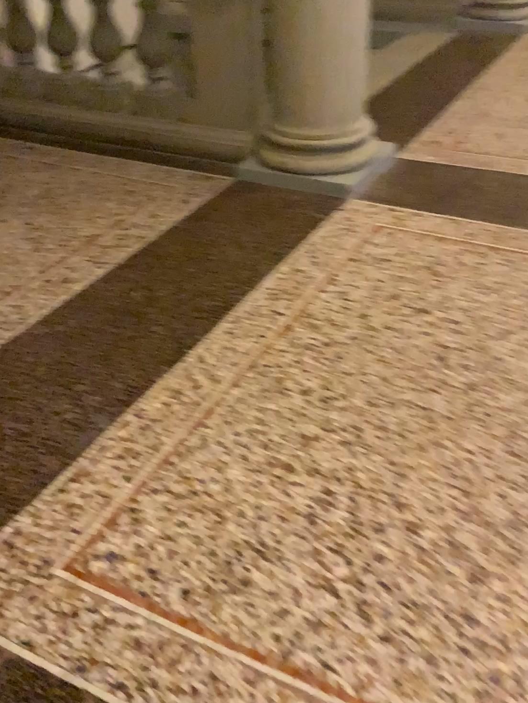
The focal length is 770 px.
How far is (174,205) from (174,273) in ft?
1.96

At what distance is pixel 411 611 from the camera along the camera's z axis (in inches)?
57.8

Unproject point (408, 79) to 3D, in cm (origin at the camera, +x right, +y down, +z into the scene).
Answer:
(88, -166, 460)

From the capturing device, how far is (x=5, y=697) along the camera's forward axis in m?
1.36

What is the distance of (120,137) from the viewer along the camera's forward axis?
3712 mm

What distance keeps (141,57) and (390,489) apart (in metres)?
2.58

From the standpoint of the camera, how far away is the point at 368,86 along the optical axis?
4.33 metres

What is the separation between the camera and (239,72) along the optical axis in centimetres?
323

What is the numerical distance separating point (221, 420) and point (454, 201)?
160cm

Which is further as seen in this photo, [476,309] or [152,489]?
[476,309]

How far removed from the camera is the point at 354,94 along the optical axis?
297 centimetres

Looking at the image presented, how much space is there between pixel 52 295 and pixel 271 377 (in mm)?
875

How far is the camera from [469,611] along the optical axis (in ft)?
4.82

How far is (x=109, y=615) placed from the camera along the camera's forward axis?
149 cm

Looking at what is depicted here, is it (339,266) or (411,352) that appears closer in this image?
(411,352)

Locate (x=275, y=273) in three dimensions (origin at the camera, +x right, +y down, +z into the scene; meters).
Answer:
(0.04, -0.26, 2.58)

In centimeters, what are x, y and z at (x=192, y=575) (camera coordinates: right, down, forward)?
(-14, 45, 156)

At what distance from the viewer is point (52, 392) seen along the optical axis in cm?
208

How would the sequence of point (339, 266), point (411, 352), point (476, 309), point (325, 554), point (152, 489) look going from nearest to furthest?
point (325, 554) < point (152, 489) < point (411, 352) < point (476, 309) < point (339, 266)

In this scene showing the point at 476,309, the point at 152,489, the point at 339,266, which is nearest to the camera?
the point at 152,489

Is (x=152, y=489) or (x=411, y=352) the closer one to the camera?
(x=152, y=489)

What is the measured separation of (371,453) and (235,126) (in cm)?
201

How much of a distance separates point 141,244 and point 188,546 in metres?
1.47
